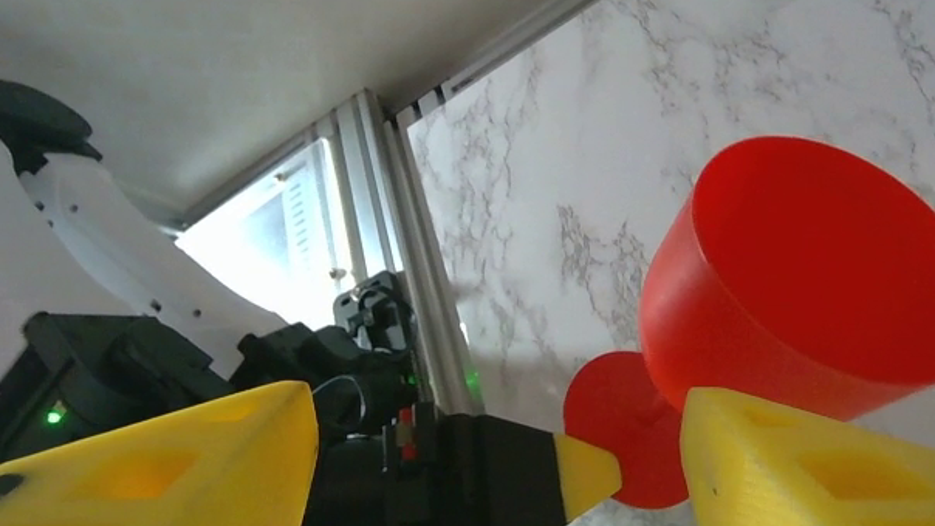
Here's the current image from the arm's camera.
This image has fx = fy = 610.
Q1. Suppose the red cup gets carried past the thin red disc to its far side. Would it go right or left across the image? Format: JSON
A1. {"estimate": "left"}

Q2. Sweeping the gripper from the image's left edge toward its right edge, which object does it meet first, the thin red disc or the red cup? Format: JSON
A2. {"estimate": "the thin red disc"}

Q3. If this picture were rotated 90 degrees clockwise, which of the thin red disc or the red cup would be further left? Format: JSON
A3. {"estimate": "the thin red disc"}

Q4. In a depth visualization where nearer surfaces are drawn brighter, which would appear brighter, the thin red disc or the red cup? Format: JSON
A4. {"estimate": "the red cup"}

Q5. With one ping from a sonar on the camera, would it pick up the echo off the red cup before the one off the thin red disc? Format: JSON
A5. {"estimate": "yes"}

